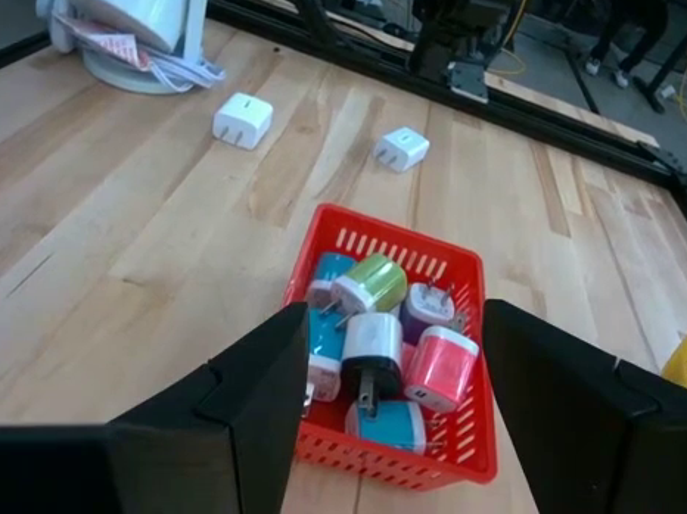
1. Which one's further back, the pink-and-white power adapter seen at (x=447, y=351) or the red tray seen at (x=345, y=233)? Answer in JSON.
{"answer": "red tray"}
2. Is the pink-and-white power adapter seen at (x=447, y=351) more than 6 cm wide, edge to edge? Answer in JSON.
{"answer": false}
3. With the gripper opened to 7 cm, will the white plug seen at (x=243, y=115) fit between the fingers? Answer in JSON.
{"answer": true}
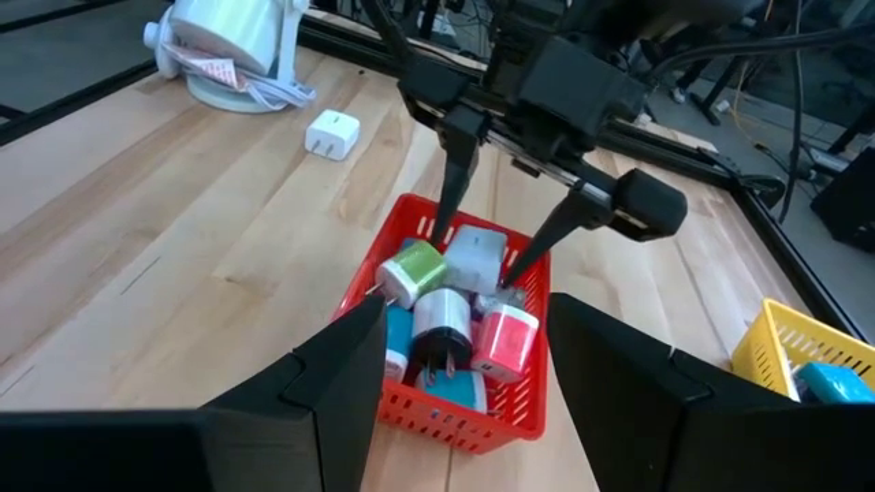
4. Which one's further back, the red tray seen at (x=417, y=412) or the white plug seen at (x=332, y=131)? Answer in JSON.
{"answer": "white plug"}
